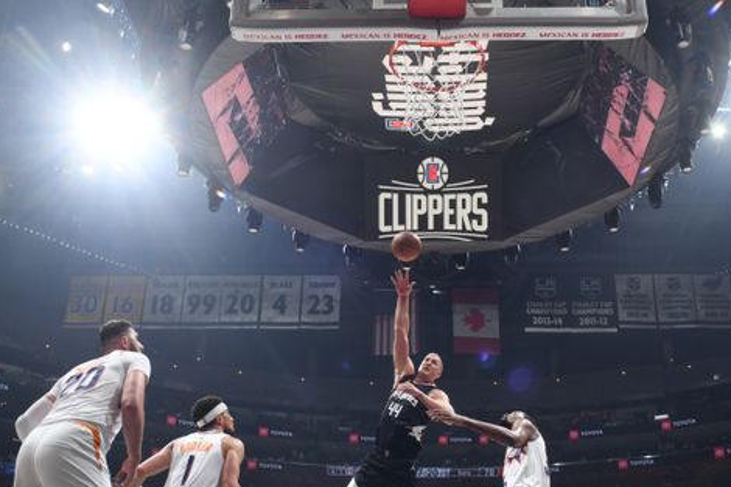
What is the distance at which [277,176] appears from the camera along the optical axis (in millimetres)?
9879

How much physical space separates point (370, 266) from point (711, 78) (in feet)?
31.0

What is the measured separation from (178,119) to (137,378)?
5.20 m

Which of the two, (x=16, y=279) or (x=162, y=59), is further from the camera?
(x=16, y=279)

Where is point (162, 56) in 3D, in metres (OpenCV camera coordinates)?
(-2.20, -2.02, 8.92)

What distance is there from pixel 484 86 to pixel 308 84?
2.14 meters

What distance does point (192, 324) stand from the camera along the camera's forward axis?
27.4 meters

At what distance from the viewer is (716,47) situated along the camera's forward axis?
27.8ft

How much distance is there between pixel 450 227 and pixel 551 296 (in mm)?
17241

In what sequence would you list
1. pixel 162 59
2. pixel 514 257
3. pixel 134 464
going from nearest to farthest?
pixel 134 464 < pixel 162 59 < pixel 514 257

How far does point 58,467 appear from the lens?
13.6 ft

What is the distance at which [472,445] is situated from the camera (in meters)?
40.9

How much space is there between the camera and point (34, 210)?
28673 millimetres

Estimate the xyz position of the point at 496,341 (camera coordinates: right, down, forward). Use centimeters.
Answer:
(458, 341, 2681)

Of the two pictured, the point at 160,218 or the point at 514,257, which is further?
the point at 160,218

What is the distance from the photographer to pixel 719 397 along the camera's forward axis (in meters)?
36.9

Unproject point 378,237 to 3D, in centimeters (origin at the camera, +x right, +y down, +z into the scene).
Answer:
(18, -7, 983)

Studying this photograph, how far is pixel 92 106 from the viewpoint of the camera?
22131 millimetres

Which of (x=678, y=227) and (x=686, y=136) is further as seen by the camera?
(x=678, y=227)

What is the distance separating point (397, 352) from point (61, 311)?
111ft

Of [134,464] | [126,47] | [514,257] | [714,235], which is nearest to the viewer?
[134,464]

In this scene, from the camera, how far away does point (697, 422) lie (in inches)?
1441

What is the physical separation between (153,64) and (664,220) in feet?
78.1
